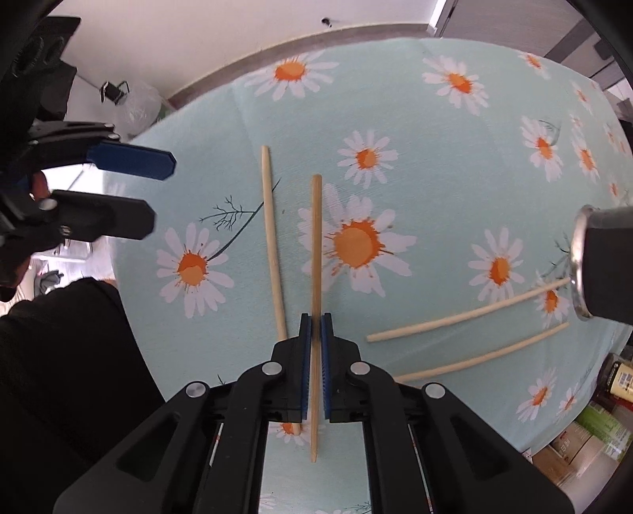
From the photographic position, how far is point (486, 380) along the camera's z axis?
0.125 meters

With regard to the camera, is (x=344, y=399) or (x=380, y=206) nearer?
(x=344, y=399)

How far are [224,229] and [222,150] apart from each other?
54 millimetres

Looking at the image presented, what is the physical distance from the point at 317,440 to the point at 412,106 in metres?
0.239

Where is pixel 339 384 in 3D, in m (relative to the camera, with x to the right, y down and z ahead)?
(0.008, 0.039, 0.070)

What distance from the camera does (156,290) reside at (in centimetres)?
14.3

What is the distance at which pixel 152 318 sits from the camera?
0.144 meters

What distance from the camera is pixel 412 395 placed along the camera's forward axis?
0.214ft

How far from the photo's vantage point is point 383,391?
6.2cm

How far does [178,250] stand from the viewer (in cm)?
14.2

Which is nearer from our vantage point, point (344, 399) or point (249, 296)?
point (344, 399)

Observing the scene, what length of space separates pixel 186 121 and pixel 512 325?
0.928 ft

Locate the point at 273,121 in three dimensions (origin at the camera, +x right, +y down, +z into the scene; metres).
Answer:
(-0.027, -0.092, 0.137)

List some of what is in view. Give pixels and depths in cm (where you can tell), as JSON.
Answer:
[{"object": "daisy tablecloth", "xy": [455, 166], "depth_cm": 12.9}, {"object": "dark cup", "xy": [605, 265]}]

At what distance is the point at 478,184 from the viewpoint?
128 millimetres

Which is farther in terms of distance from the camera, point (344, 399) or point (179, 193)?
point (179, 193)

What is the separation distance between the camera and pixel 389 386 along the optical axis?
6.4 cm

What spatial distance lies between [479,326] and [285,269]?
129 millimetres
